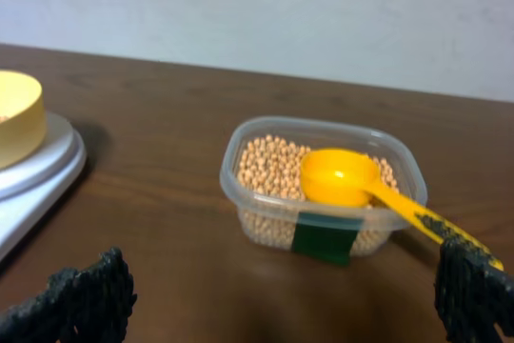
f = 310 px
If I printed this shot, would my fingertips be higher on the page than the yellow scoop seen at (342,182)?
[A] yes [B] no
B
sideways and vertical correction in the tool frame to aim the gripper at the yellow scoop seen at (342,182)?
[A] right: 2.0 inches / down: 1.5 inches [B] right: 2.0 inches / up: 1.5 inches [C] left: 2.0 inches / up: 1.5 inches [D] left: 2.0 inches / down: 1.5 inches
A
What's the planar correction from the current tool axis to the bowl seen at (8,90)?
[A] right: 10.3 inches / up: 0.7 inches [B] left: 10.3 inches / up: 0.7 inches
B
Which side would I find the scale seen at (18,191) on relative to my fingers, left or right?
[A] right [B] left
B
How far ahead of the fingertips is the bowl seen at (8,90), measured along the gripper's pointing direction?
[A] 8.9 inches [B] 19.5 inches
A
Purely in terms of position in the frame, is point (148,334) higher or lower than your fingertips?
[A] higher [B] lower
B
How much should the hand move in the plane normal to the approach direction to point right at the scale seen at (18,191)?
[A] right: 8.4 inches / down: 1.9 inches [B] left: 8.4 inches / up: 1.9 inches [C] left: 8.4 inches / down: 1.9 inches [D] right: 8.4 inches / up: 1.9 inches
C
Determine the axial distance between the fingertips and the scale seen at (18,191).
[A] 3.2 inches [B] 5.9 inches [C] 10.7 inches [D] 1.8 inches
B
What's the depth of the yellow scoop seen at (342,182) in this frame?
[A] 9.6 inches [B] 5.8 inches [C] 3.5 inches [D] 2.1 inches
A
